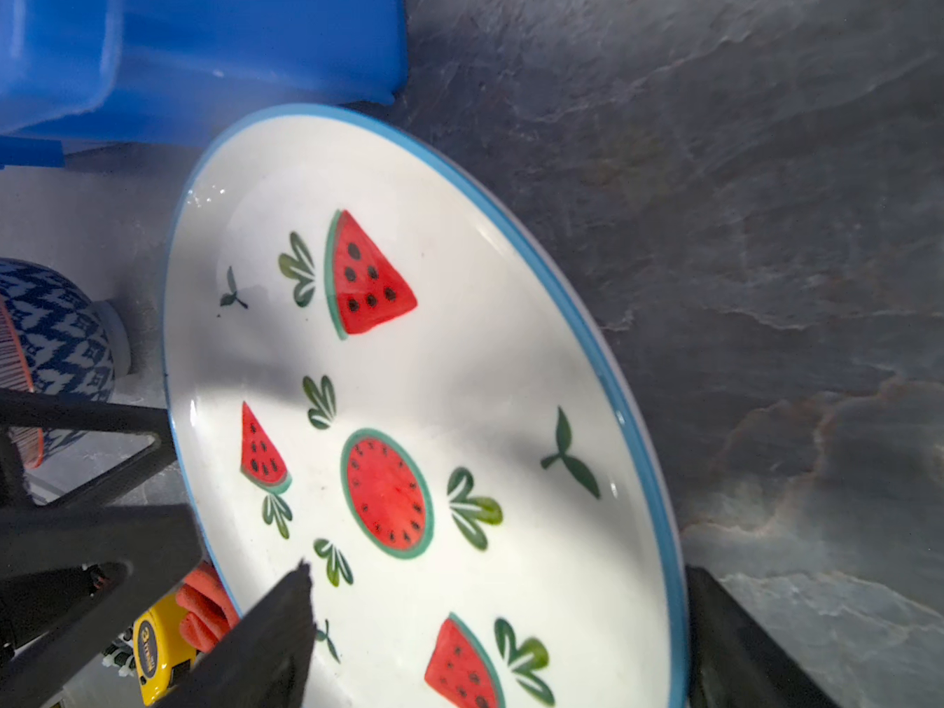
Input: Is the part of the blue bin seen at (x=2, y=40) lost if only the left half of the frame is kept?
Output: no
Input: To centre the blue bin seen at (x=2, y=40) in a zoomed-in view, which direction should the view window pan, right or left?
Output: left
